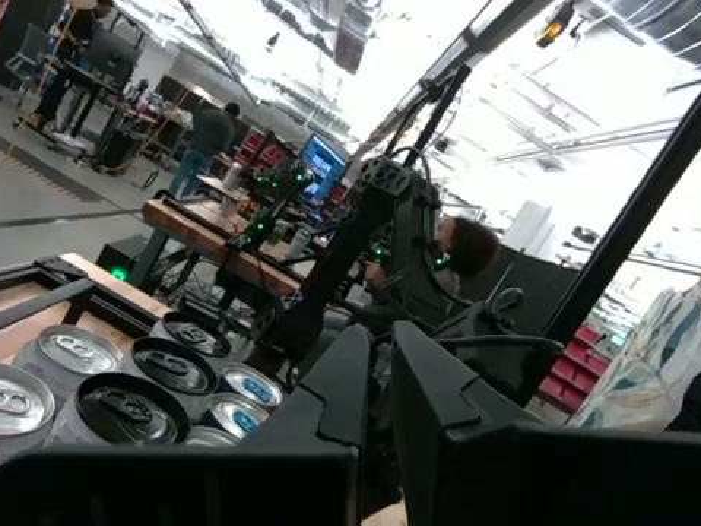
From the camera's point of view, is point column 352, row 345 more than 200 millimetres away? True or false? False
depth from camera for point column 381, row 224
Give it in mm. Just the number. 669
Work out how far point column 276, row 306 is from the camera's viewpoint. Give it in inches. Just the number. 28.7
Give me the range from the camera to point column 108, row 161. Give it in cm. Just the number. 546.8
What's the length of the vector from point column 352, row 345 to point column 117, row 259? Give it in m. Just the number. 2.358
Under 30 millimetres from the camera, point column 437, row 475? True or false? False
